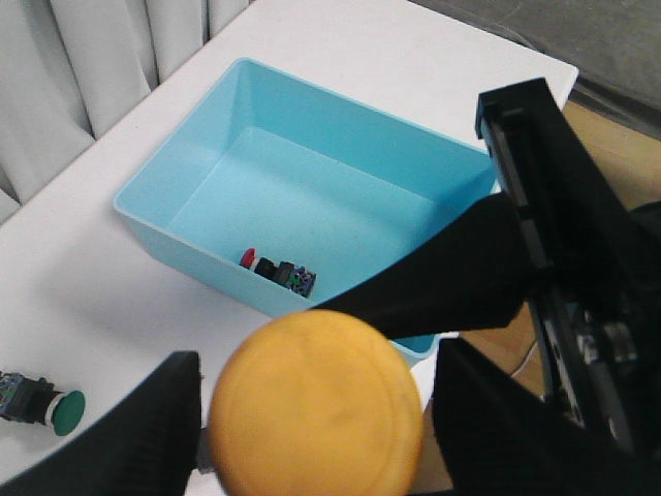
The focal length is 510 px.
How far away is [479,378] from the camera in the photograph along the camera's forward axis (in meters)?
0.094

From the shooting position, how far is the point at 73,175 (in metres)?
0.604

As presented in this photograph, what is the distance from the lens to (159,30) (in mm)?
636

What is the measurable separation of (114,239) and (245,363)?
1.715 ft

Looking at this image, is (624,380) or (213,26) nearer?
(624,380)

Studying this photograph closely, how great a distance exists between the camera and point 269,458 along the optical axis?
88 millimetres

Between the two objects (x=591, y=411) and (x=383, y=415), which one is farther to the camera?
(x=591, y=411)

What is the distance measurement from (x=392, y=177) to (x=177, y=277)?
10.87 inches

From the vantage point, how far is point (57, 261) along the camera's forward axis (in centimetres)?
54.5

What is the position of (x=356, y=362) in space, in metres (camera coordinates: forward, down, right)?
(0.092, 0.025, 0.005)

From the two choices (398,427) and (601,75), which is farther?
(601,75)

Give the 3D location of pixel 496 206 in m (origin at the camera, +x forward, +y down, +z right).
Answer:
(0.131, -0.005, 0.043)

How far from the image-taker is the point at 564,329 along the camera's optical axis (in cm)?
12.1

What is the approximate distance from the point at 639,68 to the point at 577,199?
0.903 m

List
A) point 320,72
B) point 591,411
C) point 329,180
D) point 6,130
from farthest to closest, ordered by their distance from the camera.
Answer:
point 320,72
point 329,180
point 6,130
point 591,411

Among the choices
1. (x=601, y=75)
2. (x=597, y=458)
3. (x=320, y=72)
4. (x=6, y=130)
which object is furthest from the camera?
(x=601, y=75)

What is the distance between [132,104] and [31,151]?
6.11 inches

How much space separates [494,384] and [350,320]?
0.028 m

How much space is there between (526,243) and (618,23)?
0.992 metres

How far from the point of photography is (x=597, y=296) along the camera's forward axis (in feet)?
0.372

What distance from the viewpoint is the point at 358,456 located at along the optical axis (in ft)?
0.294

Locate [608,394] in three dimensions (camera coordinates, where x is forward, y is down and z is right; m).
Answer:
(0.108, 0.036, 0.059)

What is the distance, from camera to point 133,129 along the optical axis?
64.7 cm
